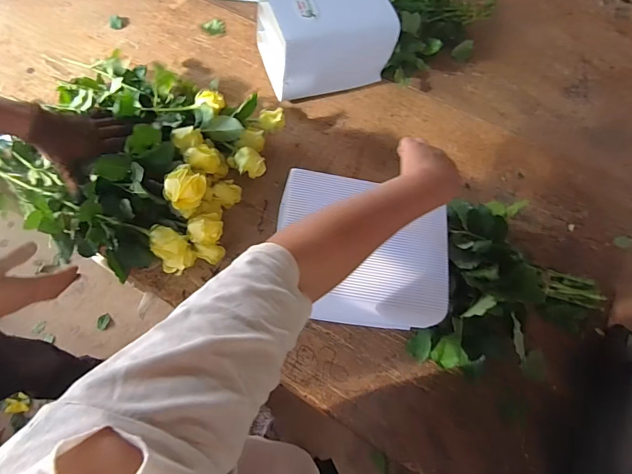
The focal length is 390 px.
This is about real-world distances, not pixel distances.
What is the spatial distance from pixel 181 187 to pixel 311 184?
7.15 inches

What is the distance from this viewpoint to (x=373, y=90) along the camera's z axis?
767 mm

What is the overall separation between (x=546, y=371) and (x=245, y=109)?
592 mm

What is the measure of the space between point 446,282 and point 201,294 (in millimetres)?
336

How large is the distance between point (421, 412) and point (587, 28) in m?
0.872

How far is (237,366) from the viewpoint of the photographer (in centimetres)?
21.4

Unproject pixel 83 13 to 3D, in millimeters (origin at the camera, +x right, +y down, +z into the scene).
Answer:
(-535, -513, 824)

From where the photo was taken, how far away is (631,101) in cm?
78.2

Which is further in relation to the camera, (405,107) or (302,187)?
(405,107)

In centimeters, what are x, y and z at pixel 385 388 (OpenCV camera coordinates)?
(9.3, 20.8, 55.5)

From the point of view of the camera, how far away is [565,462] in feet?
1.727

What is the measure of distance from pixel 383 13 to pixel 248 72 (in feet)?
0.924

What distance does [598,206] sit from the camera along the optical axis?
2.248 ft

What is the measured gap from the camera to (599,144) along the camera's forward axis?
0.741 metres

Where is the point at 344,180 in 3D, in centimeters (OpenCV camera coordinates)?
(3.6, -7.6, 52.0)

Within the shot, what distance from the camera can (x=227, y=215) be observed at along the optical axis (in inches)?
25.19

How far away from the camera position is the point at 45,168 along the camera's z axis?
0.582m

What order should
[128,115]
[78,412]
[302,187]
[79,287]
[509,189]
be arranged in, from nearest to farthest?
[78,412] < [302,187] < [128,115] < [509,189] < [79,287]

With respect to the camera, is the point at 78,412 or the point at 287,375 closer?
the point at 78,412

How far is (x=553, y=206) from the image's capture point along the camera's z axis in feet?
2.251

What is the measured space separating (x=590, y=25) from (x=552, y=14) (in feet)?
0.258

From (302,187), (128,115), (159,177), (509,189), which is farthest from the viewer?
(509,189)

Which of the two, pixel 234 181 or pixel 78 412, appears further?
pixel 234 181
